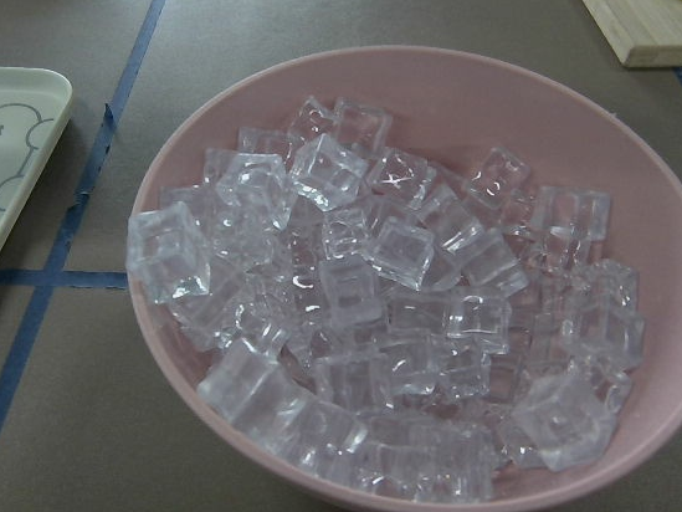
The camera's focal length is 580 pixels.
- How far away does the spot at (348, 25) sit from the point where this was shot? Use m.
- The depth is 0.448 m.
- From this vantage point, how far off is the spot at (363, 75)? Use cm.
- I'd estimate 26.9 cm.
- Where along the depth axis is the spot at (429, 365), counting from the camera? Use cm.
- Looks like 22.1 cm.
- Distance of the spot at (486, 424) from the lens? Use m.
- About 0.216 m from the camera.
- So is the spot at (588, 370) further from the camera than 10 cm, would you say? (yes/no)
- yes
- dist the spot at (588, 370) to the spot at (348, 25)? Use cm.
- 33.4 cm or so.
